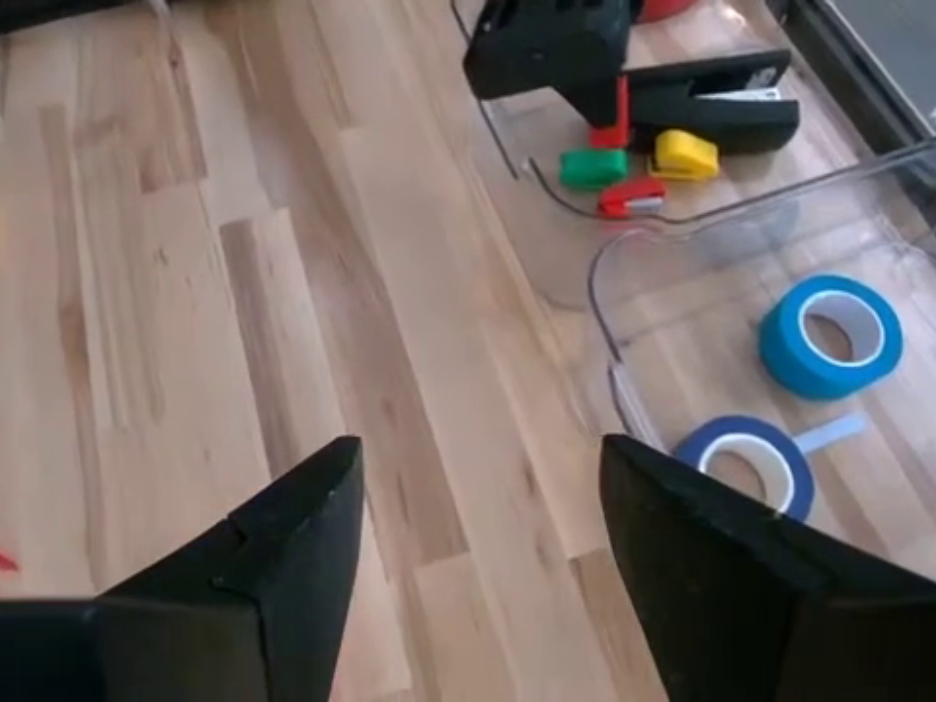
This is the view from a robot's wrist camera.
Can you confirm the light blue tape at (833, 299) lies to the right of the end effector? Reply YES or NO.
YES.
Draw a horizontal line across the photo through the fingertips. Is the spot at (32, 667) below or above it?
Below.
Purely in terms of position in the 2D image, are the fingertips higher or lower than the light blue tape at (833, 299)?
Lower.
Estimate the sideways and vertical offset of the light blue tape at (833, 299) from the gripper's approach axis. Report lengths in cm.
20.3 centimeters right, 3.5 centimeters down.
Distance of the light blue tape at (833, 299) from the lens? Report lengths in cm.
About 33.1 centimeters.
